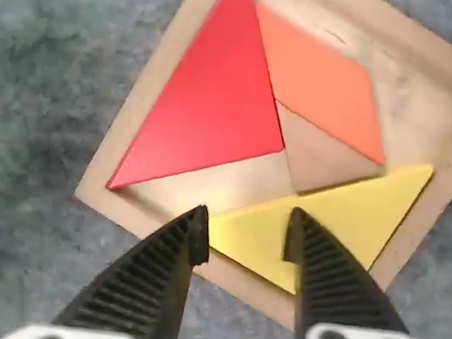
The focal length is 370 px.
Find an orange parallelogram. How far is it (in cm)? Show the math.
Location: (319, 88)
Endpoints: (300, 115), (339, 53)
Apparent size = sqrt((339 - 300)**2 + (115 - 53)**2) = 73 px
Real size ~ 2.7 cm
Depth = focal length * real size / apparent size = 370 * 2.7 / 73 = 13.7 cm
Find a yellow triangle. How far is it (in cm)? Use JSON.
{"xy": [335, 214], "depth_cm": 14.1}
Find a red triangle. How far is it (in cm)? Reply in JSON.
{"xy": [214, 104], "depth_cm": 14.1}
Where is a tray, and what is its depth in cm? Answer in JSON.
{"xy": [162, 80], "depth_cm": 14.2}
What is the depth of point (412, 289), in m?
0.15
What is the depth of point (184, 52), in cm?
14.0
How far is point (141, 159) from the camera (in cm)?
14.5
